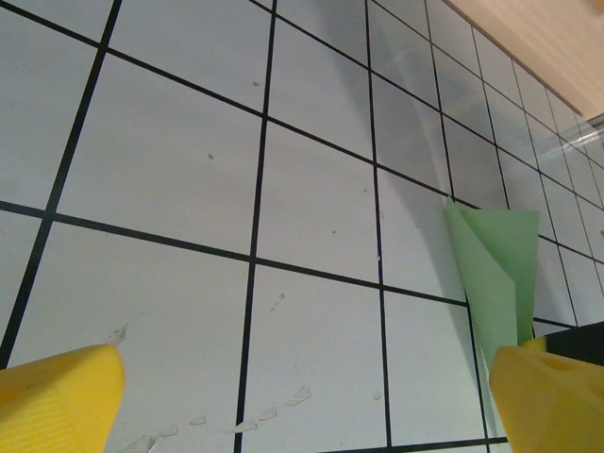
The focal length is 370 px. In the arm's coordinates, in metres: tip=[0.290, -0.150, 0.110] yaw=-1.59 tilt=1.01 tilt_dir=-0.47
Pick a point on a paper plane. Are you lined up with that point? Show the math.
Paper plane: pixel (495, 265)
Where the gripper would land if lowered vertically: (177, 374)
Offset right in the image ≈ 0.217 m
Offset up in the image ≈ 0.078 m
Image right, in the arm's axes = (cos(yaw), sin(yaw)) = (cos(-1.59), sin(-1.59)) = (-0.019, -1.000)
Image up, in the arm's axes = (-sin(yaw), cos(yaw)) = (1.000, -0.019)
Move = offset right · image right + offset up · image up = 0.217 · (-0.019, -1.000) + 0.078 · (1.000, -0.019) = (0.074, -0.218) m
Target = tip + move = (0.290, -0.150) + (0.074, -0.218) = (0.364, -0.368) m
Distance to move = √(0.074² + (-0.218)²) = 0.230 m
Lined up (within 0.02 m)? 0.230 ≥ 0.02, so no
